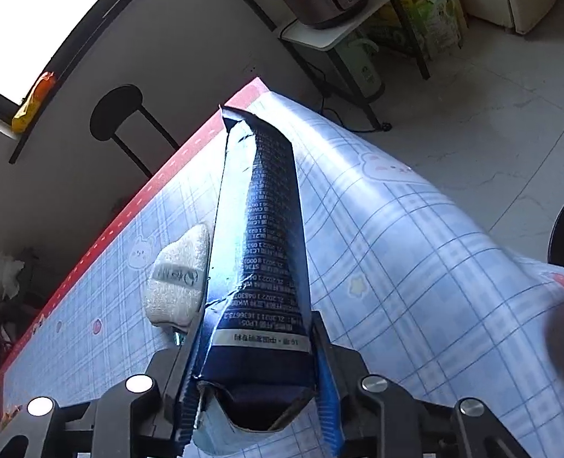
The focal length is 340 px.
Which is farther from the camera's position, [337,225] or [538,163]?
[538,163]

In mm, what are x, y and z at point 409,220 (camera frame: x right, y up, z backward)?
(82, 5, -205)

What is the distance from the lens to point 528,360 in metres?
0.120

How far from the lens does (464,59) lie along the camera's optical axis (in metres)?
1.109

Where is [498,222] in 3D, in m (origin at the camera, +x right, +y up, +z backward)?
(0.635, 0.020, -0.837)

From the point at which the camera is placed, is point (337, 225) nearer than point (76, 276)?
Yes

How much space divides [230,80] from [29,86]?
838mm

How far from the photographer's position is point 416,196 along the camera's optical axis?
218 mm

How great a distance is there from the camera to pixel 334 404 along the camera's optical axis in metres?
0.071

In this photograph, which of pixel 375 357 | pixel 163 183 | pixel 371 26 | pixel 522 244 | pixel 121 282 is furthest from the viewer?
pixel 371 26

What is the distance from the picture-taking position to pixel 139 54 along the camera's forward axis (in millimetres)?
1021

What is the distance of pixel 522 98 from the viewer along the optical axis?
908 millimetres

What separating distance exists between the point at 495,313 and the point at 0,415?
1165mm

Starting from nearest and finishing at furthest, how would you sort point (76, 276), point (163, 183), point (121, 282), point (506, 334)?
point (506, 334) < point (121, 282) < point (163, 183) < point (76, 276)

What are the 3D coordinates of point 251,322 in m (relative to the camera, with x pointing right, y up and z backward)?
(-0.008, -0.027, -0.093)

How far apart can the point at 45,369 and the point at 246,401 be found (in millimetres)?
660

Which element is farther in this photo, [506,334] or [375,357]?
[375,357]

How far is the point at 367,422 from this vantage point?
0.216 feet

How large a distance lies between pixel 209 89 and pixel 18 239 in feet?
3.545

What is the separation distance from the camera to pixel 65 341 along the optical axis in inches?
19.10

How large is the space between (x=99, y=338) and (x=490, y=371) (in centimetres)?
47.0

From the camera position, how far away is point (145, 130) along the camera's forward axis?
3.955 ft

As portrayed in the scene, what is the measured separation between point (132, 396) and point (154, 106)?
1305 millimetres
